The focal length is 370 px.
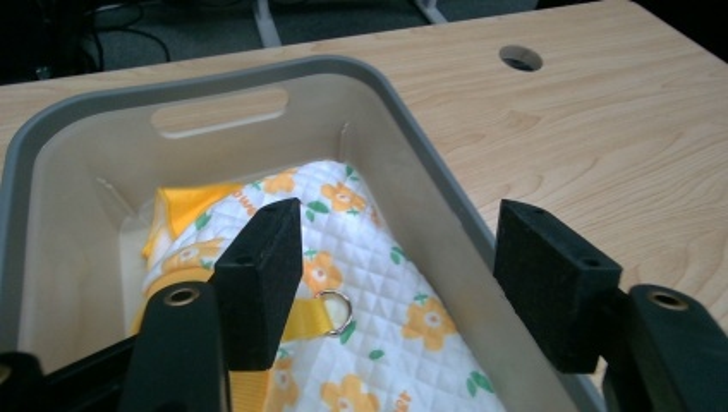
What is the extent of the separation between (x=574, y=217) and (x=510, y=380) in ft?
0.55

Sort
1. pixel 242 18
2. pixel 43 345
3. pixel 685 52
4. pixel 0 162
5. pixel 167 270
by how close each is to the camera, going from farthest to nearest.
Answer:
pixel 242 18
pixel 685 52
pixel 0 162
pixel 167 270
pixel 43 345

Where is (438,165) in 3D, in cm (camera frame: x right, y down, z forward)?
(3.8, -2.1, 19.1)

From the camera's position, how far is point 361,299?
0.688 feet

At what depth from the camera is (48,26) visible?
41.84 inches

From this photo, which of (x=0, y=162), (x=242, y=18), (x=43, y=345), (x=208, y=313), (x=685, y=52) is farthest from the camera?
(x=242, y=18)

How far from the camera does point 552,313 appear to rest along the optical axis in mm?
78

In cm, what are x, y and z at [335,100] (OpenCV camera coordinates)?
(-2.0, -7.2, 25.3)

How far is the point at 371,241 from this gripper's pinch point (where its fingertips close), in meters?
0.10

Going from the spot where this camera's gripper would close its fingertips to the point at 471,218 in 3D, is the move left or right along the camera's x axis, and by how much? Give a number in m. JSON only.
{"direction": "right", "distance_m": 0.041}

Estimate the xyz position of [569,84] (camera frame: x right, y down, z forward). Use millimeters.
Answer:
(216, -129, 392)

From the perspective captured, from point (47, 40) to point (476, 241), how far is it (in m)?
1.35

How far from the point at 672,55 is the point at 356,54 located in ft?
1.25

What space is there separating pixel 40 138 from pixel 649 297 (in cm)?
24.8

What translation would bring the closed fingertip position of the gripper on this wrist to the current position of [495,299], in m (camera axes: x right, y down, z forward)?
(0.051, 0.036, 0.058)

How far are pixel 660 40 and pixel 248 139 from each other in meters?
0.52

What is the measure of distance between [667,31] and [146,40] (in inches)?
61.32

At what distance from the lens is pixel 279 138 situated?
0.26m

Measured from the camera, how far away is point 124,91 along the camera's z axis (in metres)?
0.20

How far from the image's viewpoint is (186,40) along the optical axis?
1.41 meters

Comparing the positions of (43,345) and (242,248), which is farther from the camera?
(43,345)

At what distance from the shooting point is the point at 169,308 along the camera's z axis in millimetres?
64

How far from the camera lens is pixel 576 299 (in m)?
0.07

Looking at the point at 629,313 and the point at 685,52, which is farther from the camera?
the point at 685,52

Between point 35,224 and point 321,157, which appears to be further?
point 321,157

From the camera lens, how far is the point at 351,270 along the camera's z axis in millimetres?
214

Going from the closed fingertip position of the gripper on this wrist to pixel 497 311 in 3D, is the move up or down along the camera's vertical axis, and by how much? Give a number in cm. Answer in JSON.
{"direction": "down", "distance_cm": 4.2}
